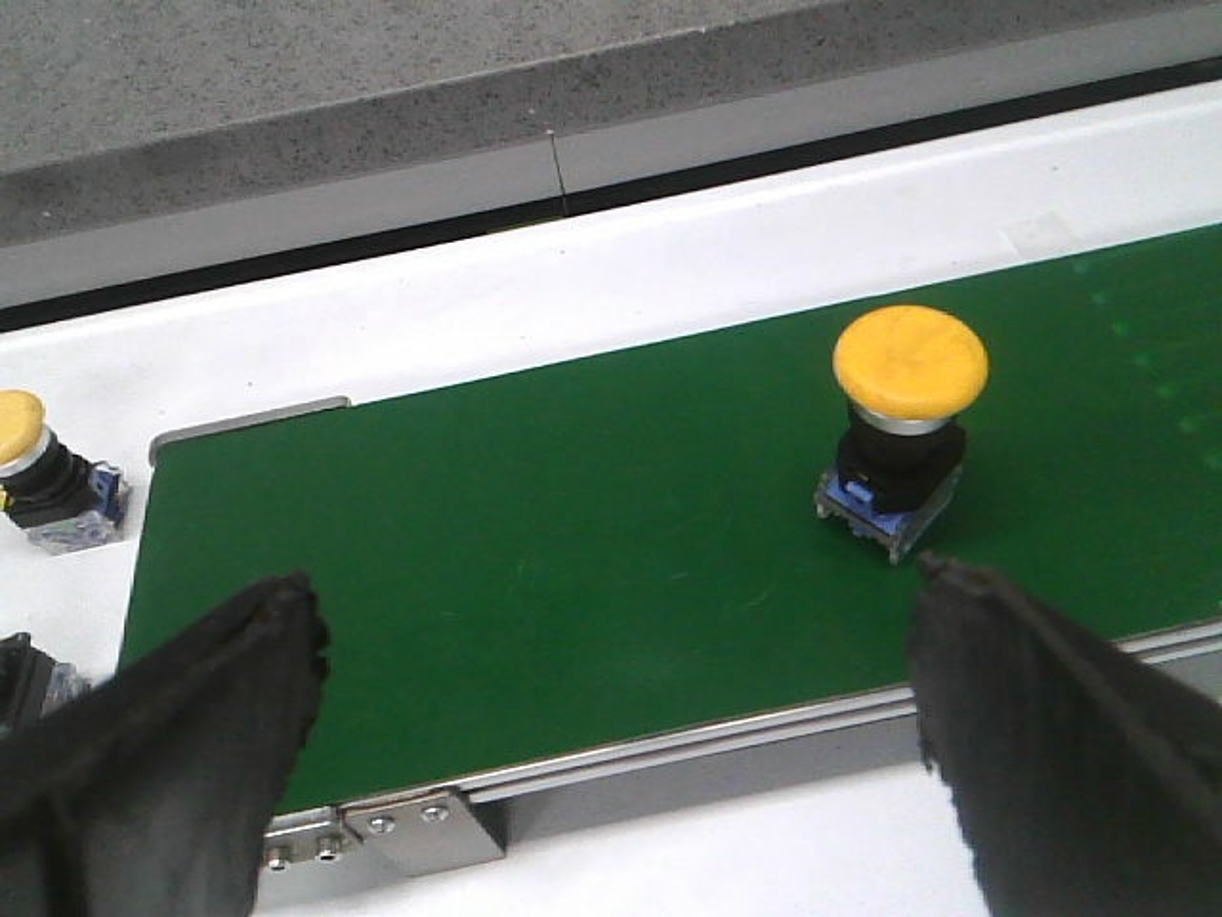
### Sweeping across the picture rightward, which of the metal bracket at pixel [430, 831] or the yellow button at pixel [905, 362] gets touched last?
the yellow button

### From which side of the photo should a sideways-moving cover start so that the metal bracket stays visible longer than the yellow button at pixel [905, 362], left or right?
right

### If the photo were rotated 90 degrees clockwise, which would be further right: the metal bracket or the yellow button at pixel [905, 362]?
the yellow button

